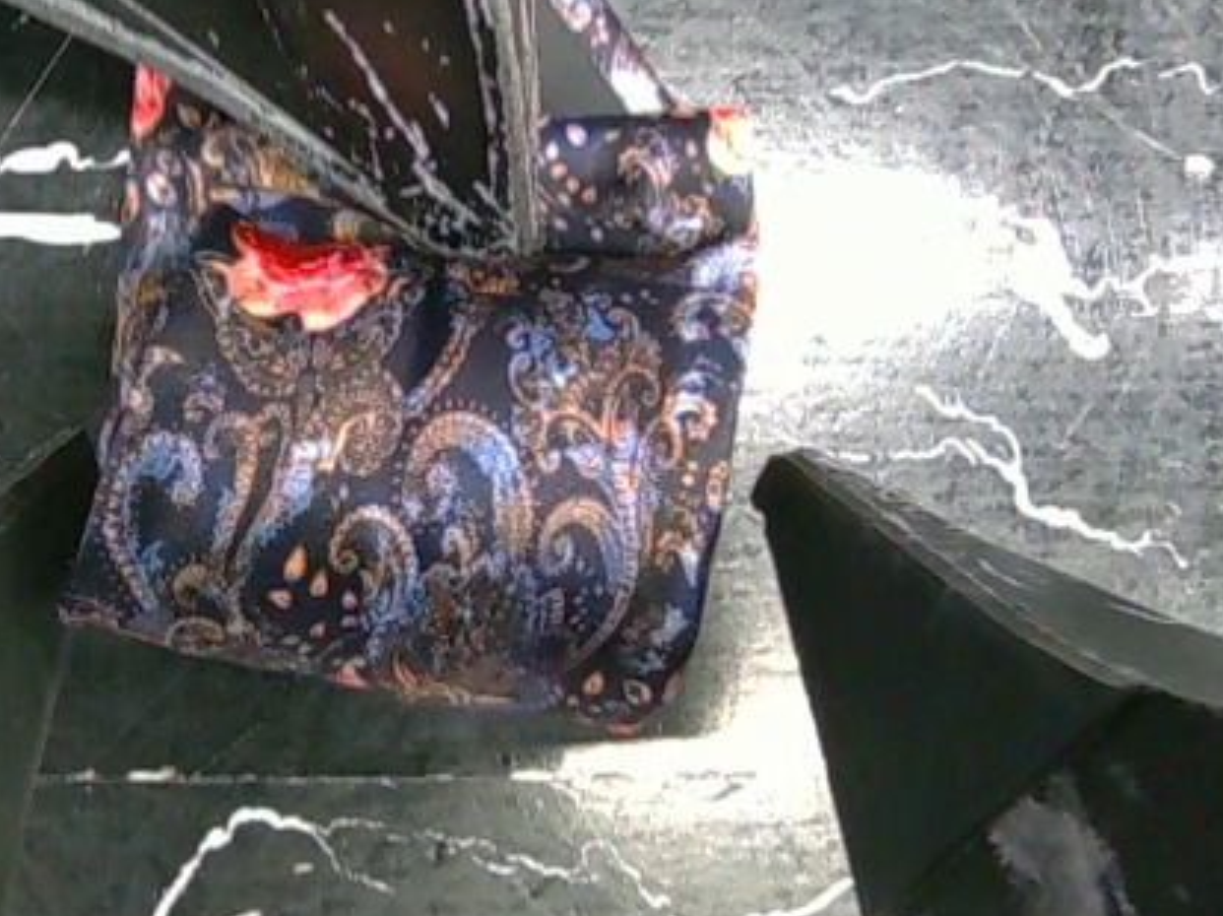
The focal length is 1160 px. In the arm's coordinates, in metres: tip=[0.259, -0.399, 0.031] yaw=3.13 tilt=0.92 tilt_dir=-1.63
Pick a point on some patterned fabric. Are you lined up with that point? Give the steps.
Patterned fabric: at (400, 471)
Spot straight below the gripper: (438, 476)
Offset right in the picture ≈ -0.006 m
Offset up in the picture ≈ 0.003 m
Picture right, in the arm's axes = (cos(yaw), sin(yaw)) = (cos(3.13), sin(3.13)) = (-1.000, 0.012)
Picture up, in the arm's axes = (-sin(yaw), cos(yaw)) = (-0.012, -1.000)
Move = offset right * picture right + offset up * picture up = -0.006 * (-1.000, 0.012) + 0.003 * (-0.012, -1.000) = (0.006, -0.003) m
Target = tip + move = (0.259, -0.399) + (0.006, -0.003) = (0.265, -0.402) m
Length of the move = sqrt(0.006^2 + (-0.003)^2) = 0.007 m
Lined up (within 0.02 m)? 0.007 < 0.02, so yes
